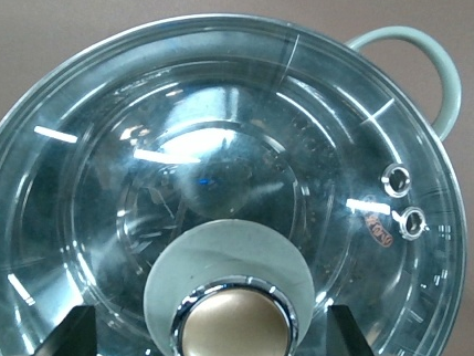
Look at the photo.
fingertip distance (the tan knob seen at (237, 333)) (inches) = 1
